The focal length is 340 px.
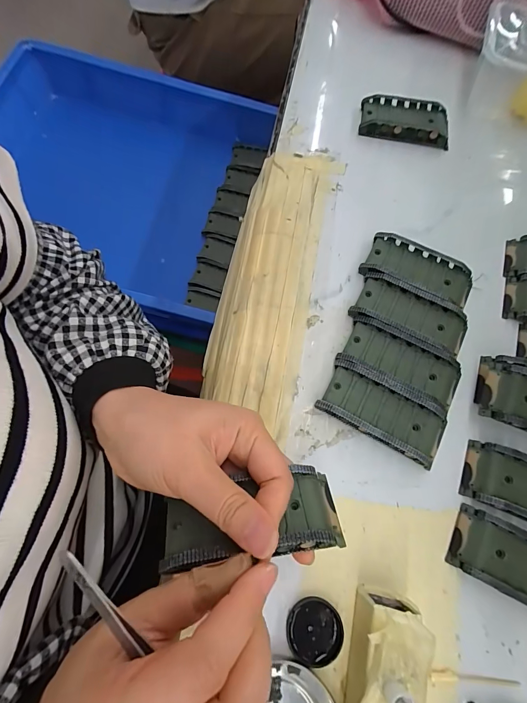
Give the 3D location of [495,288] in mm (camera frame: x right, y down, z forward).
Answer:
(214, -58, 311)

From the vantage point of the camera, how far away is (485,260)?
1.051ft

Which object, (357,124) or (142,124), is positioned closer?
(357,124)

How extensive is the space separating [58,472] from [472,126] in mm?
507

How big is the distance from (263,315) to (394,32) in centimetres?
43.0

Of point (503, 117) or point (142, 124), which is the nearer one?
point (503, 117)

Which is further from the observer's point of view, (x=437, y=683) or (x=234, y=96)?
(x=234, y=96)

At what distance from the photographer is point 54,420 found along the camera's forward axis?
0.19m

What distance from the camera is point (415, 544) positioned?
0.24m

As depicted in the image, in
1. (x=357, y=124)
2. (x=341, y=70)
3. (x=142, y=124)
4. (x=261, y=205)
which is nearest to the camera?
(x=261, y=205)

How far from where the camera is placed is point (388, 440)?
0.806ft

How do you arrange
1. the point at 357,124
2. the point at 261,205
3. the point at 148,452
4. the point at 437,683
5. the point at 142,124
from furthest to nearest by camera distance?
the point at 142,124
the point at 357,124
the point at 261,205
the point at 437,683
the point at 148,452

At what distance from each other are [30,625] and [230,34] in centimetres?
86.6

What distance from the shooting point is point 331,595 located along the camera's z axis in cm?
22.8

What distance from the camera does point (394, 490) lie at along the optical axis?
0.25 metres

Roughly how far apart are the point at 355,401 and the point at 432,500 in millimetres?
91

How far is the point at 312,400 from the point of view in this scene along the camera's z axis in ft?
0.89

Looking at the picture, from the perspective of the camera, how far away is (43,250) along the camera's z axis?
0.860 feet

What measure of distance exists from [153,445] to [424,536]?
205 mm

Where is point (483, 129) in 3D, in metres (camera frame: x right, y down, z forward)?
(0.244, -0.247, 0.375)

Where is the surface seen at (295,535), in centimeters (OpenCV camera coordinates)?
(1.7, 9.5, 17.4)

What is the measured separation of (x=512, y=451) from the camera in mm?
248

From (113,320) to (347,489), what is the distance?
21.2cm
